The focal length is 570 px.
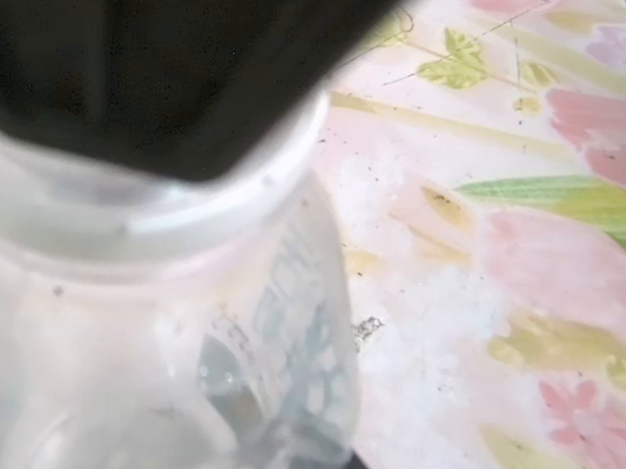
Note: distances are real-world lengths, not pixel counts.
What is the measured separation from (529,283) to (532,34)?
171mm

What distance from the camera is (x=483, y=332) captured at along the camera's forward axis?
23.9 centimetres

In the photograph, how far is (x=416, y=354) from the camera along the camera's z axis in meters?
0.227

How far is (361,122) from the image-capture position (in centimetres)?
29.2

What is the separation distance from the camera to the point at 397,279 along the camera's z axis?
0.798 ft

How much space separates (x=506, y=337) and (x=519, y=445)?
3.6cm

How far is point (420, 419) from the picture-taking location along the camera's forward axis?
0.213 m

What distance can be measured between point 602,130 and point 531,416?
0.158 metres

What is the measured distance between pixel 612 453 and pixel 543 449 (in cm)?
2.0

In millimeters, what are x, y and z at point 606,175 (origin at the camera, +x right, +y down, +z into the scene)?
(122, -28, 306)

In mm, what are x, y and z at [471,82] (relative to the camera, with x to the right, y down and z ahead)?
(77, -76, 328)

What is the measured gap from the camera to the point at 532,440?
22.1 cm

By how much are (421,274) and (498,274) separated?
0.097 ft

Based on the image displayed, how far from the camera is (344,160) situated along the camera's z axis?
0.274m

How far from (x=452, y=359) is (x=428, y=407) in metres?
0.021

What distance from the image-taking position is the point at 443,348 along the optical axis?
231 mm

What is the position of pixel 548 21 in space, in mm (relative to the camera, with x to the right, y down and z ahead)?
(131, -120, 379)

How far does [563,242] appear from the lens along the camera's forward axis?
0.275m
